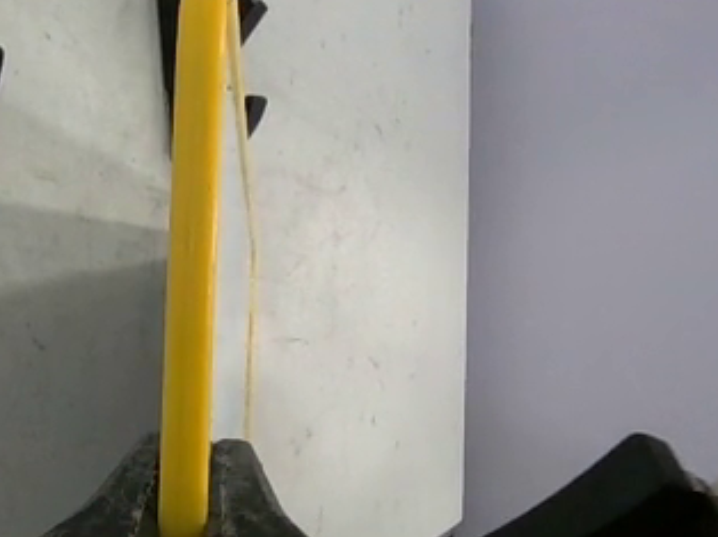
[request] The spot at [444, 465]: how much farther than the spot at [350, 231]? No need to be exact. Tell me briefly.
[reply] The gap is 195 mm.
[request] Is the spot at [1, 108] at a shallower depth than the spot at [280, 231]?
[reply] Yes
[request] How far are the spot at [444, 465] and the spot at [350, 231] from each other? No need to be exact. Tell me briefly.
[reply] Around 275 mm.
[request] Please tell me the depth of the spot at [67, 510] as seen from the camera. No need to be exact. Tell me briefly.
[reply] Somewhere near 281 mm.
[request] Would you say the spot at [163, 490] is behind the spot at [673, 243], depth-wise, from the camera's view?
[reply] No
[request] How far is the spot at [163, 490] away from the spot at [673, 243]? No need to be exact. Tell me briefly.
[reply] That's roughly 739 mm.
